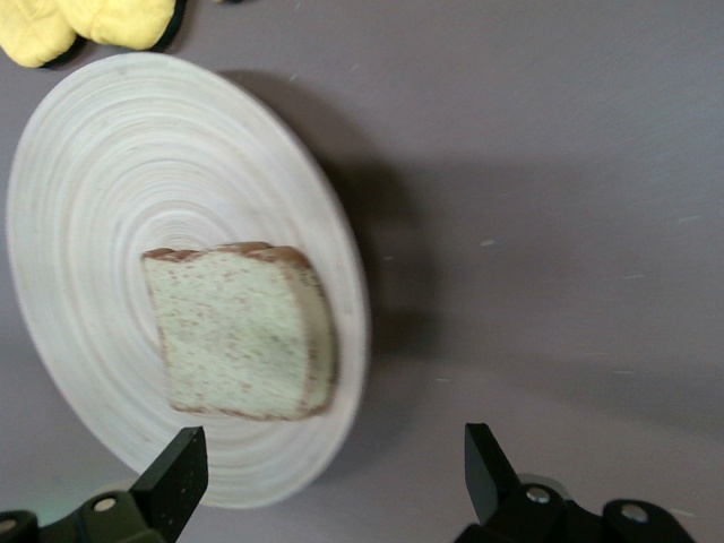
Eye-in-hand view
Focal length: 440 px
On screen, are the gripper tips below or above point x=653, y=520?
Above
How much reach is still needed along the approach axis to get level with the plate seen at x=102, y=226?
Approx. 165 millimetres
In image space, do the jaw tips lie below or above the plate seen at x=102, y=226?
Below
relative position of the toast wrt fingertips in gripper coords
Left by 66 millimetres, up by 10 millimetres, forward by 107 millimetres
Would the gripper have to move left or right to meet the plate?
Left
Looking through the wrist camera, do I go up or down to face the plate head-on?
Up
